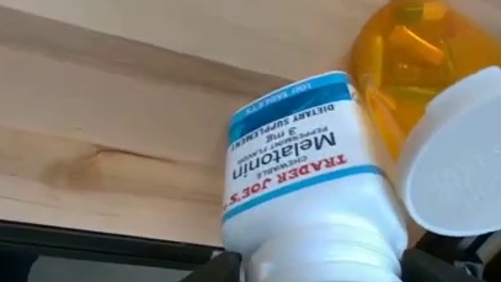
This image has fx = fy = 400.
1. Find: distance between gripper tips and the white Melatonin bottle at pixel (x=299, y=209).
Around 20 mm to the white Melatonin bottle at pixel (x=299, y=209).
2. State the up/down offset of the orange bottle at pixel (x=427, y=60) from the gripper's pointing line in the gripper's own frame.
Approximately 51 mm up.
3. Operator check: the black frame rail at pixel (x=33, y=241) left or right of TCP?
From what I can see, left.
4. Tell me the sideways distance I'd have to cover to line up with the orange bottle at pixel (x=427, y=60).
For the orange bottle at pixel (x=427, y=60): 35 mm to the right.
5. What's the approach distance from the fingertips to the orange bottle at pixel (x=427, y=60)?
42 mm along the approach axis.
6. What's the approach-axis offset to the black frame rail at pixel (x=33, y=241) from the fingertips?
Roughly 61 mm ahead of the tips.
